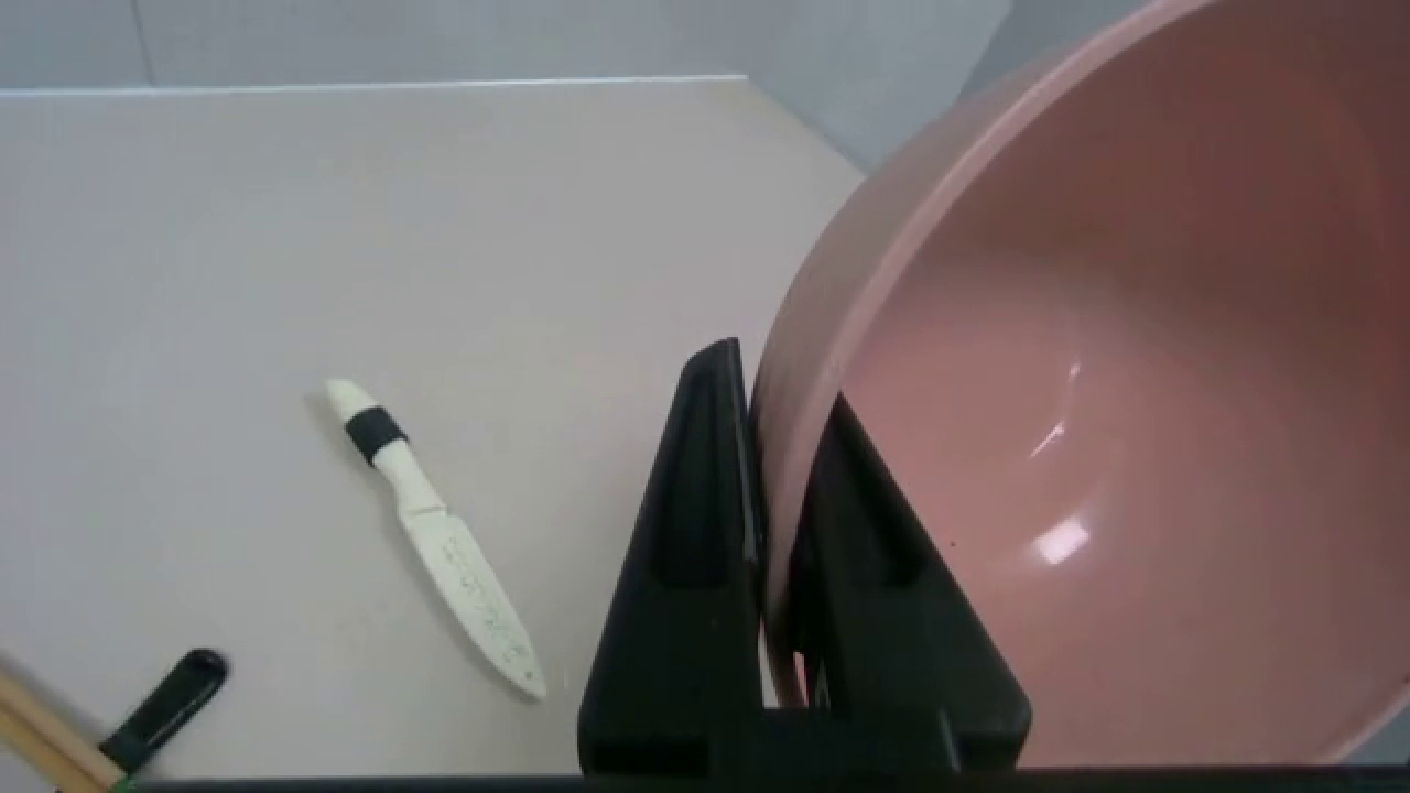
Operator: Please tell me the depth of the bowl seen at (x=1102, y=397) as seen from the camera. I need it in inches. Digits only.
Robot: 6.4
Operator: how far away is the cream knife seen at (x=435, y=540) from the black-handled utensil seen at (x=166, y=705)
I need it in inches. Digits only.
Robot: 4.3
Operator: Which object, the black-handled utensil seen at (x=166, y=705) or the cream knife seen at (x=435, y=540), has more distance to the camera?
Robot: cream knife
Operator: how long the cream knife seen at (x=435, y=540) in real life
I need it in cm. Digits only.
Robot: 17.6
